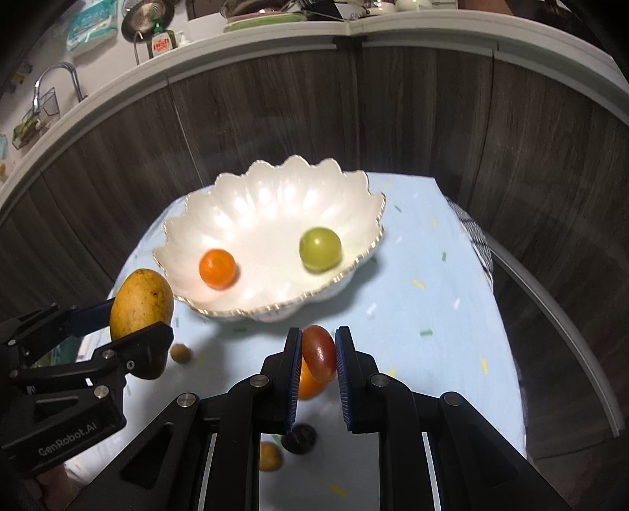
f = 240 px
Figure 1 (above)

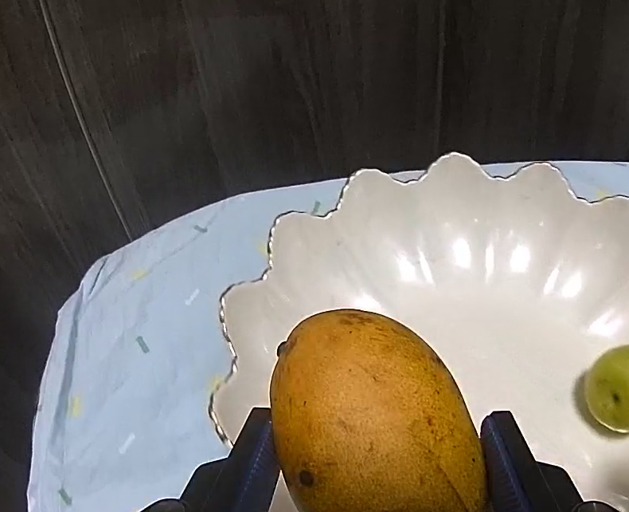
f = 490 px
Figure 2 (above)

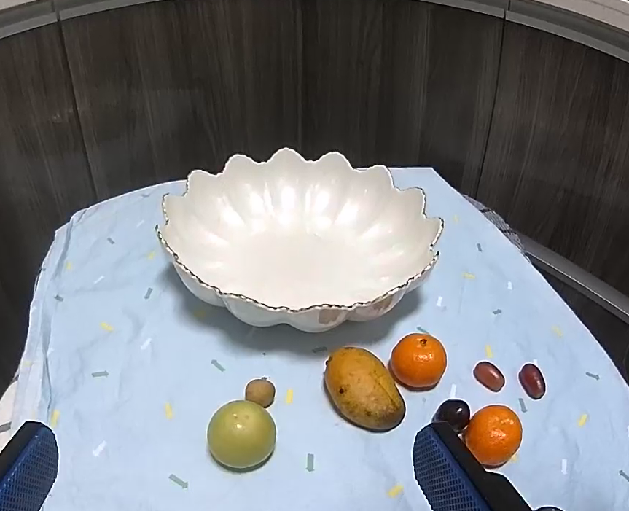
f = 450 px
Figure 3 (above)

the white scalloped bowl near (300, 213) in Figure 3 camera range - 53.9 cm
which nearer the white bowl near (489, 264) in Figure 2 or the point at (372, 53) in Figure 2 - the white bowl near (489, 264) in Figure 2
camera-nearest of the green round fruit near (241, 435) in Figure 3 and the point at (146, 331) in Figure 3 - the green round fruit near (241, 435) in Figure 3
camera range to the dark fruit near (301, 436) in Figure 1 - 15.0 cm
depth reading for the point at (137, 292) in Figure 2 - 34.4 cm
